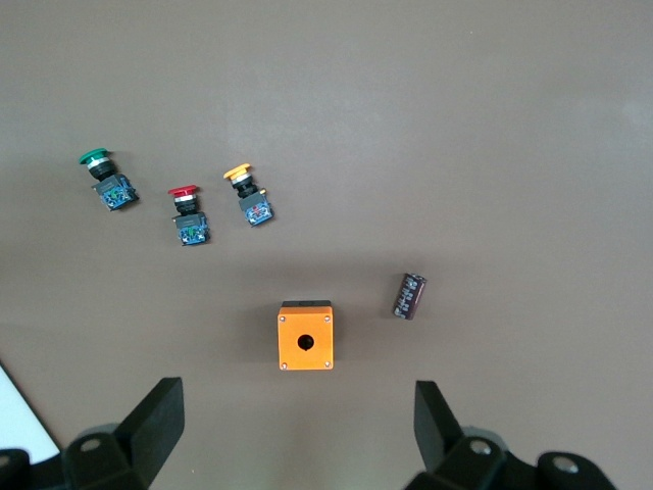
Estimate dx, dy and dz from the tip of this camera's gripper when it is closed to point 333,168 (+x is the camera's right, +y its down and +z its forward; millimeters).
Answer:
(16, -167, 384)

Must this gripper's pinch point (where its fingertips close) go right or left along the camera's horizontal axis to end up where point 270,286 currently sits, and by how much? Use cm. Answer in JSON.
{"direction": "left", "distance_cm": 7.3}

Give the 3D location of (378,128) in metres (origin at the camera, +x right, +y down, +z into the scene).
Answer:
(0.067, -0.162, 0.541)

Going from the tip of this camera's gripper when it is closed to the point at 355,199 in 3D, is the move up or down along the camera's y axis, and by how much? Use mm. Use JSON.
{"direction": "up", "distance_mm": 126}

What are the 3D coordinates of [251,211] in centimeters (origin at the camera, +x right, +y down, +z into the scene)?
(-10.4, -4.7, 53.1)

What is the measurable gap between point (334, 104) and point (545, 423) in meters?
0.58

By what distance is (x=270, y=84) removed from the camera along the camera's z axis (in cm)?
52.9

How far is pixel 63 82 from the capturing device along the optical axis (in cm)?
52.4

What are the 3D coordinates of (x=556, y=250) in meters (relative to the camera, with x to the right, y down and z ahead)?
(0.332, 0.006, 0.573)

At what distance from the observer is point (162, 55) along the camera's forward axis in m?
0.52

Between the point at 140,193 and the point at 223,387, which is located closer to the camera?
the point at 140,193

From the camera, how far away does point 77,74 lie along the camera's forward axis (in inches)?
20.56

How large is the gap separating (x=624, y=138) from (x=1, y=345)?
948 mm

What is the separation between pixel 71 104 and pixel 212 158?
201mm

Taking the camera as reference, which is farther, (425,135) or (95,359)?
(95,359)

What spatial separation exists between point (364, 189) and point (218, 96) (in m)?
0.23

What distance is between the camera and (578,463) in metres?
0.10

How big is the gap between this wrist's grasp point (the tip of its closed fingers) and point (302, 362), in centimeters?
37.6

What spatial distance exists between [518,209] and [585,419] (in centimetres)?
35.4

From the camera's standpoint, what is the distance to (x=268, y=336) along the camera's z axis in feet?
1.92

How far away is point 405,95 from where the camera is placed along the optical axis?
53.5 centimetres

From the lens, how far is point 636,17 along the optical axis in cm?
52.5

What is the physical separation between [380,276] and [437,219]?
11.4cm

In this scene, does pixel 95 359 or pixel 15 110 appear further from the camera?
pixel 95 359

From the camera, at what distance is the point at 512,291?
581mm
